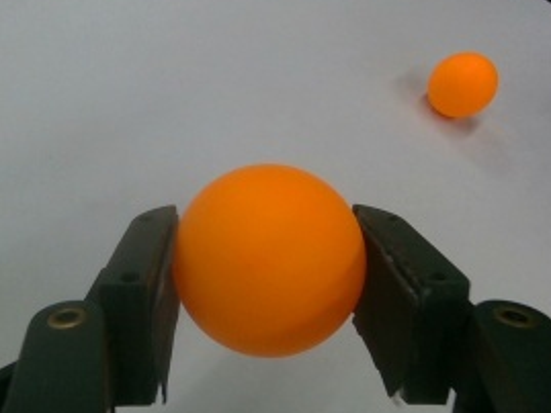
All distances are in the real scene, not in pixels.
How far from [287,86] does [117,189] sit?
0.131 m

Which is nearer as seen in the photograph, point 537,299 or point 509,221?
point 537,299

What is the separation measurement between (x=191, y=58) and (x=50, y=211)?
0.441 feet

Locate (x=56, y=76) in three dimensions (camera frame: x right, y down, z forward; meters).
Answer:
(-0.120, -0.071, 0.231)

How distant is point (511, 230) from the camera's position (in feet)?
0.878

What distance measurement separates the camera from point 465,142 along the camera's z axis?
11.89 inches

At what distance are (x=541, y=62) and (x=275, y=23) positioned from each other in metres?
0.230

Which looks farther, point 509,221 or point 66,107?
point 509,221

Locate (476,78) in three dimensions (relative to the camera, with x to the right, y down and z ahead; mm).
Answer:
(118, -76, 282)

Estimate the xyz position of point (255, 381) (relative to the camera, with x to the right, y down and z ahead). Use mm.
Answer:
(-8, 69, 174)

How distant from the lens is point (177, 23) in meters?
0.286

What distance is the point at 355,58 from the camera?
0.321 m

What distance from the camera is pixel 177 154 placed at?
225 mm

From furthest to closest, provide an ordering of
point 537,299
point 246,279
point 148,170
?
1. point 537,299
2. point 148,170
3. point 246,279

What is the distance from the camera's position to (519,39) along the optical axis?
404mm

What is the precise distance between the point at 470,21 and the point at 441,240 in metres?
0.244

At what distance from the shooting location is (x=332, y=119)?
27.6cm

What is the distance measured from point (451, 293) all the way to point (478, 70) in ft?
0.830

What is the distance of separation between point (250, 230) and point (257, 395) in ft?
0.403

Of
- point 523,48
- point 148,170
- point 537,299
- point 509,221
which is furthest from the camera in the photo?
point 523,48

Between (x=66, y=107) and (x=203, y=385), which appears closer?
(x=203, y=385)

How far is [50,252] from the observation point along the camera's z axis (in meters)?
0.176

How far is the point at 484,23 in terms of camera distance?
0.405 meters
